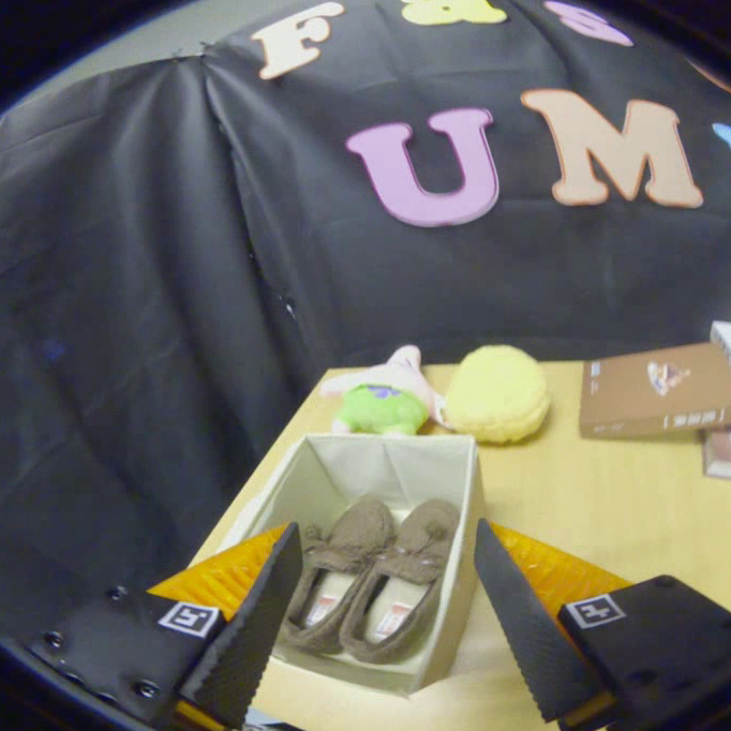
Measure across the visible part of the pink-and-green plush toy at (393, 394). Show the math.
Physical span ≈ 15.5 cm
Opposite edges: (338, 412), (429, 384)
Apparent span = √((429 - 338)² + (412 - 384)²) = 95 px
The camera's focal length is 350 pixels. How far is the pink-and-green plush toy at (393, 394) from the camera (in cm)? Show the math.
Depth = focal length · physical span / apparent span = 350 · 15.5 / 95 = 57.1 cm
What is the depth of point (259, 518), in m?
0.296
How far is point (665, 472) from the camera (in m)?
0.371
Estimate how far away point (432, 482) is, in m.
0.375
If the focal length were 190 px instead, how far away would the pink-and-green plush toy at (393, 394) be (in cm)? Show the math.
Depth = focal length · physical span / apparent span = 190 · 15.5 / 95 = 31.0 cm
